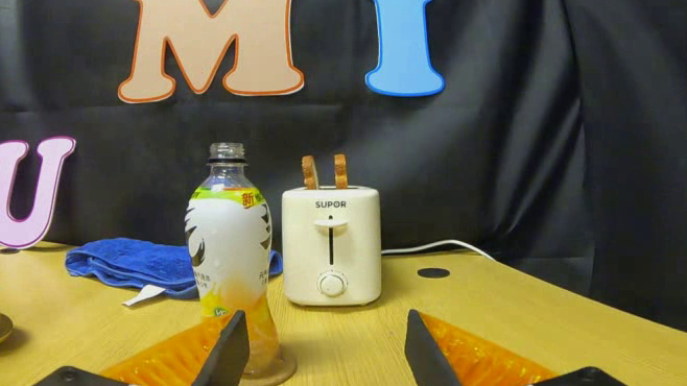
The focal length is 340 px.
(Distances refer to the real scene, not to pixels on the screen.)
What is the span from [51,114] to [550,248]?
1.105 meters

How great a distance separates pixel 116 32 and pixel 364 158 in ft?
1.936

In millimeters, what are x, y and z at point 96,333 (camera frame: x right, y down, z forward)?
(-262, 177, 257)

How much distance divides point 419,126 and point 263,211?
450 millimetres

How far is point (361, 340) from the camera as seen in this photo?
313mm

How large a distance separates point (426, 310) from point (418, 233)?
0.264 metres

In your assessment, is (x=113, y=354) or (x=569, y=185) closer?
(x=113, y=354)

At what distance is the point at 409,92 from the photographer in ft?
1.960

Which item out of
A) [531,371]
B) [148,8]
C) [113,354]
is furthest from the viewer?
[148,8]

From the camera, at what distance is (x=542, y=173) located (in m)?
0.598

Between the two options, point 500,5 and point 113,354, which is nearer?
point 113,354

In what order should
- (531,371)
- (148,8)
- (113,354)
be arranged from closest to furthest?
1. (531,371)
2. (113,354)
3. (148,8)

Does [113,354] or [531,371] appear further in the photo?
[113,354]

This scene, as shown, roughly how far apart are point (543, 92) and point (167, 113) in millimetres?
747

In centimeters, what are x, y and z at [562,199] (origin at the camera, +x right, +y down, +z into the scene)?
(45.7, 2.3, 59.5)

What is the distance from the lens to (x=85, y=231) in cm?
54.4

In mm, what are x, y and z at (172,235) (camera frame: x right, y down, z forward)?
(-333, 99, 594)

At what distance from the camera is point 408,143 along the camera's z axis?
60.3cm

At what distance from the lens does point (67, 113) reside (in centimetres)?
49.5

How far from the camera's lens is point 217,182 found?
8.66 inches

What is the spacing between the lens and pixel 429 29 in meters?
0.584

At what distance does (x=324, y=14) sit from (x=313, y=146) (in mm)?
298

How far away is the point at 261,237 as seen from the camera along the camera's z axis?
225 millimetres
